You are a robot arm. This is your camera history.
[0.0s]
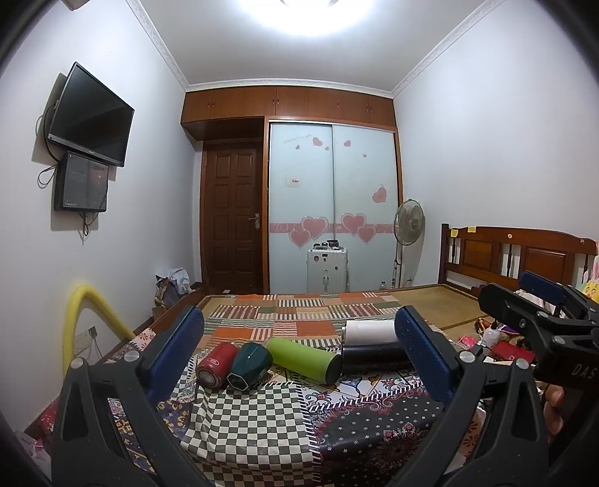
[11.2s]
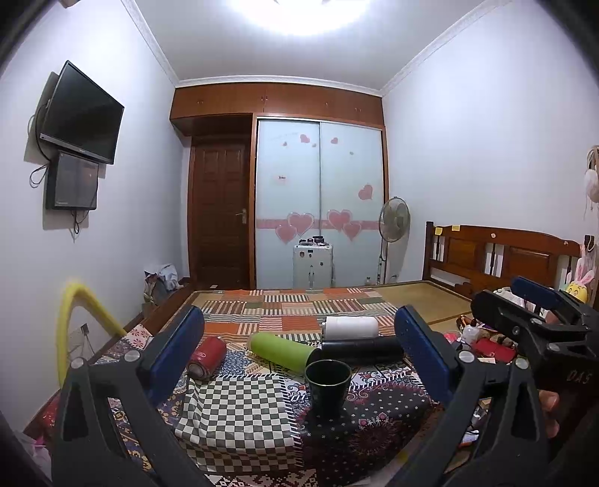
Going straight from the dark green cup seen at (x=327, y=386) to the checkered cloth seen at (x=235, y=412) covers 17 centimeters.
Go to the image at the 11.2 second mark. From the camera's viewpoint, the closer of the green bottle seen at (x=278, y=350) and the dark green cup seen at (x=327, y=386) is the dark green cup.
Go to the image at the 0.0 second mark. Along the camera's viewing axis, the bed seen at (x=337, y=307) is 132 centimeters out.
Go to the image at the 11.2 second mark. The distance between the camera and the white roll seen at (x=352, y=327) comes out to 51 centimeters.
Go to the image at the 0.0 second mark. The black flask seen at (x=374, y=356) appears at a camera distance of 39 centimeters.
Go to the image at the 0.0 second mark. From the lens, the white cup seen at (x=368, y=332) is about 46 centimeters away.
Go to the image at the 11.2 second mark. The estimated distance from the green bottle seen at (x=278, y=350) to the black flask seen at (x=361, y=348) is 18 centimeters.
